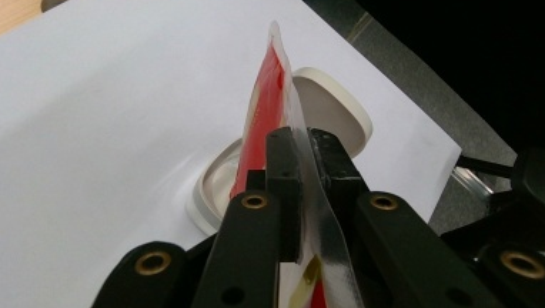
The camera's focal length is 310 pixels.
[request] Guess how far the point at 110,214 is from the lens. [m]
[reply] 0.290
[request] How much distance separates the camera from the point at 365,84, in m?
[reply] 0.447
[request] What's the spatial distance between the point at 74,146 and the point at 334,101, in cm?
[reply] 25.3
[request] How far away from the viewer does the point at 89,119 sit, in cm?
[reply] 30.9
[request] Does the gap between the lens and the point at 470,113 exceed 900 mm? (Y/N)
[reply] Y
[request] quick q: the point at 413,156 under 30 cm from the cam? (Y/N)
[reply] N
